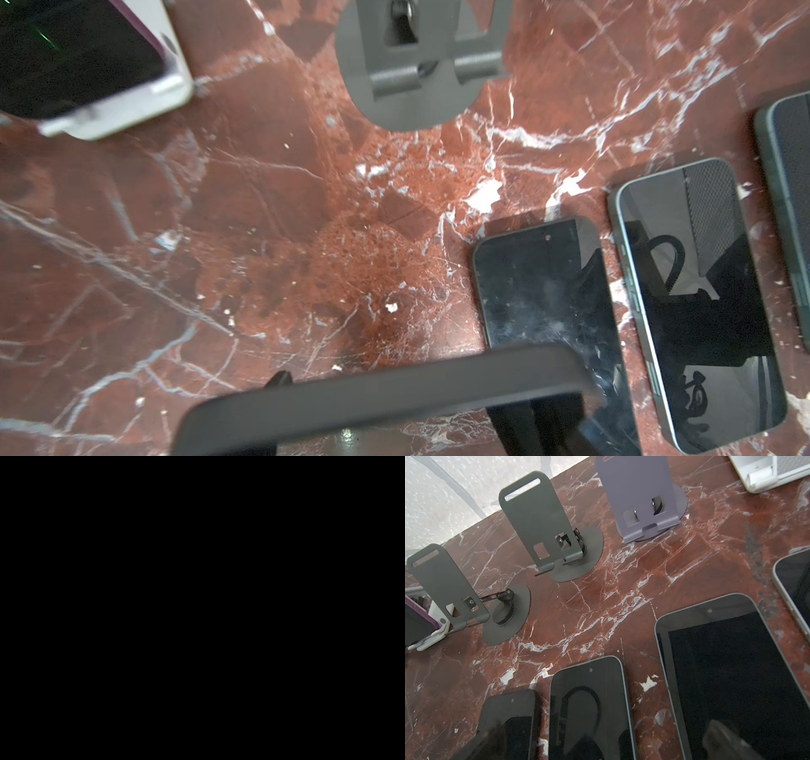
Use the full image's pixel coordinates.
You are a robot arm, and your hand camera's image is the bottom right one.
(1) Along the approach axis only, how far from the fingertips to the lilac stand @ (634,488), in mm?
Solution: That'd be 159 mm.
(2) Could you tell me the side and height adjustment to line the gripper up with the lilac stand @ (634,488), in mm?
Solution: Move the gripper 32 mm to the right and 95 mm up.
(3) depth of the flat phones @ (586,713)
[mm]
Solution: 165 mm.
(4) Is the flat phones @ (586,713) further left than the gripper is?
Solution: Yes
